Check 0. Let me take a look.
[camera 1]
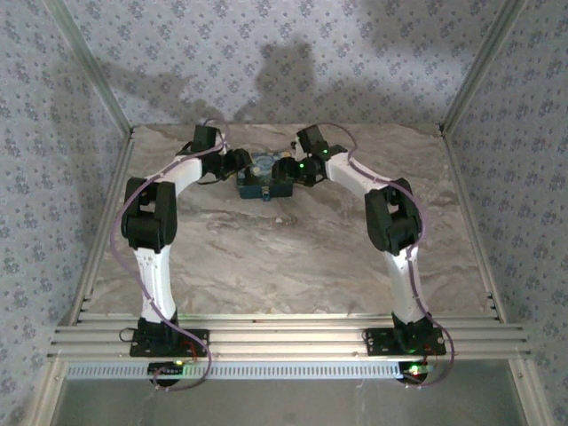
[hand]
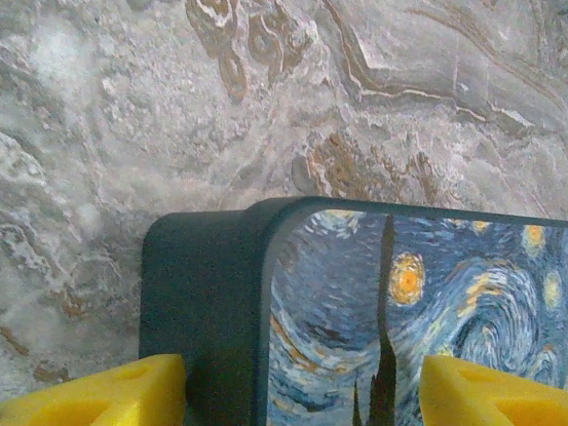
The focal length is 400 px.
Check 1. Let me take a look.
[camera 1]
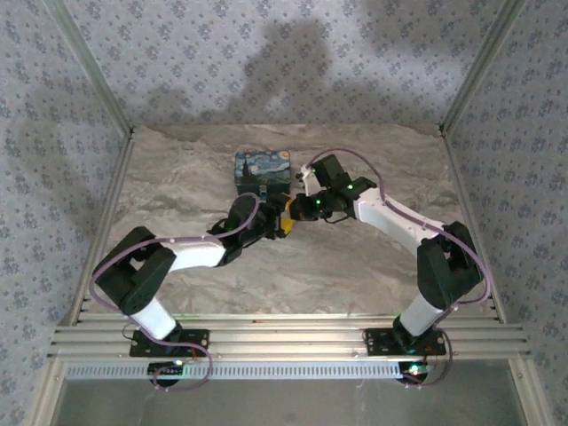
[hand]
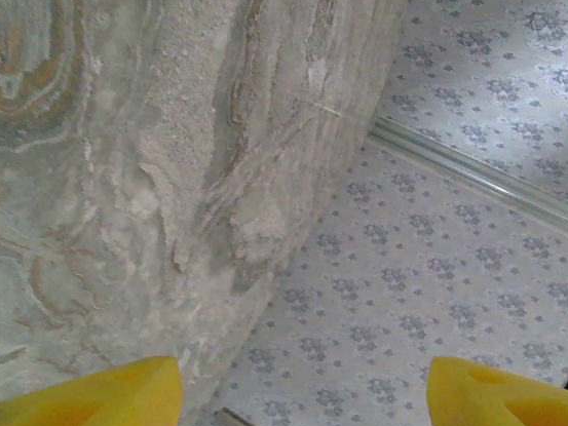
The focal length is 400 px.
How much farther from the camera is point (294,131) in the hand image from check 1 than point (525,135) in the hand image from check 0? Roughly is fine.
0.07 m
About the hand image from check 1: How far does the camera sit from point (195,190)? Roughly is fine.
0.26 m
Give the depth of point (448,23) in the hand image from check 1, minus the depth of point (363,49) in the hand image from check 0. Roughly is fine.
0.32 m
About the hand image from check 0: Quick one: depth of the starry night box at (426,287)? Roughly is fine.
0.10 m
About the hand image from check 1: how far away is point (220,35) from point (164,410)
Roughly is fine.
0.18 m
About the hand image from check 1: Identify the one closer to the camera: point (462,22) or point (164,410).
point (164,410)
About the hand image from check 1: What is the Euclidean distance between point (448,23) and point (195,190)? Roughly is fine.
0.44 m
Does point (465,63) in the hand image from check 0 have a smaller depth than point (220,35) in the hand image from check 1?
no
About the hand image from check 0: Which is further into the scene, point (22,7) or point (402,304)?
point (22,7)
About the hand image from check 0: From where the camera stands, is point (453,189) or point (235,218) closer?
point (235,218)
